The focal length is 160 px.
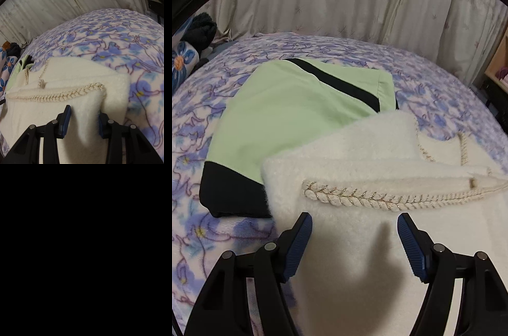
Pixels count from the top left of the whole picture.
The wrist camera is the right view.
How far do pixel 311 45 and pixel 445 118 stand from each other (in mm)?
576

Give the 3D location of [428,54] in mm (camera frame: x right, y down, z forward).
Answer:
(677, -930, 890)

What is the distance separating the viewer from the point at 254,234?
14.3 cm

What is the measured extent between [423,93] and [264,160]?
482 mm

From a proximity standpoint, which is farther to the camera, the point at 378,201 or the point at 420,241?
the point at 378,201

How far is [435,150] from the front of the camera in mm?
261

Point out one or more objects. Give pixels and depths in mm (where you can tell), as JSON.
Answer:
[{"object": "cream fuzzy sweater", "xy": [379, 168], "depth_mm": 165}, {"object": "blue floral blanket", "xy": [185, 232]}, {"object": "green garment", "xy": [291, 111], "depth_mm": 200}]

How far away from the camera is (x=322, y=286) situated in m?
0.102

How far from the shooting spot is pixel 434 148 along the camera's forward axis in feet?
0.865

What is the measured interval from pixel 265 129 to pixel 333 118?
9.6 cm

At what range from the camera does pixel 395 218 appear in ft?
0.454

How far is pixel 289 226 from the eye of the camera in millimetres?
120

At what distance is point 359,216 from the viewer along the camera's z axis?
0.438ft

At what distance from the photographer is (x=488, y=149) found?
342 mm

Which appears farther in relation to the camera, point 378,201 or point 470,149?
point 470,149

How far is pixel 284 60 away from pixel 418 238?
1.221ft

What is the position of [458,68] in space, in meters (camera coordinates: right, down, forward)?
(0.884, -0.790, 0.790)

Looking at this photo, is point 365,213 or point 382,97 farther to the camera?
point 382,97
